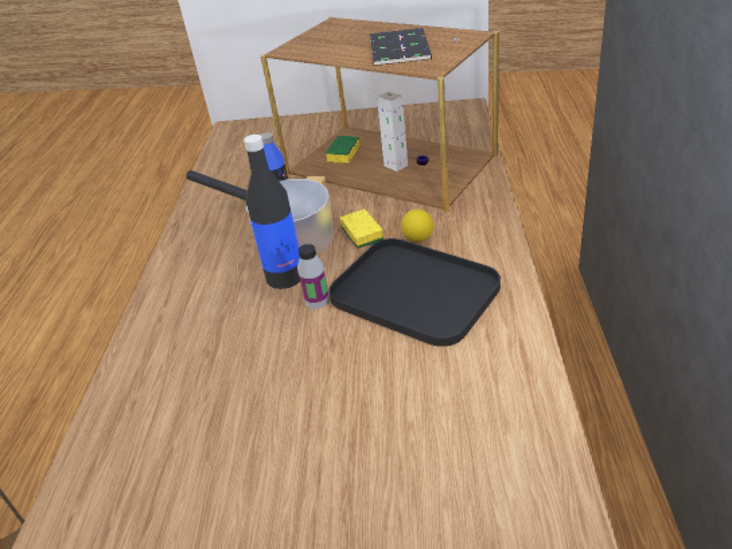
Prompt: What is the distance between the bottle at x=271, y=220 and the point at x=388, y=298, measured point to point?
Response: approx. 0.8 ft

Prompt: What is the distance between the sponge at x=343, y=148 and the point at x=381, y=312, measured point to point?
Response: approx. 2.0 ft

Prompt: What is the distance between the point at x=285, y=275 and the point at x=433, y=303, measured point to point?
Response: approx. 0.9 ft

Prompt: What is the distance between the point at x=463, y=152 and the point at x=374, y=291, measured point to point?
Response: approx. 1.8 ft

Prompt: what is distance of the bottle at x=271, y=220 to the camera
Response: approx. 3.9 ft

Prompt: Find the distance between the sponge at x=343, y=148 and the camera.
Response: approx. 5.4 ft

